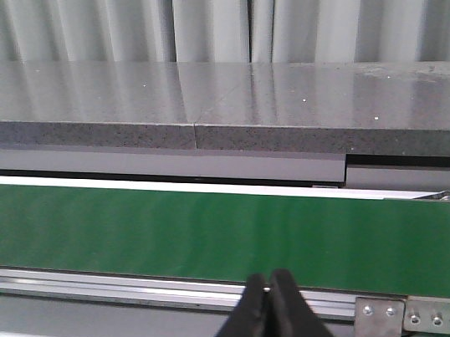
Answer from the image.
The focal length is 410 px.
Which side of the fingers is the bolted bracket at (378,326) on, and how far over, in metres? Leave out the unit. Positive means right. 0.079
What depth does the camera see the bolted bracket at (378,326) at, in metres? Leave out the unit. 0.302
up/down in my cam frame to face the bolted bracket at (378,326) down
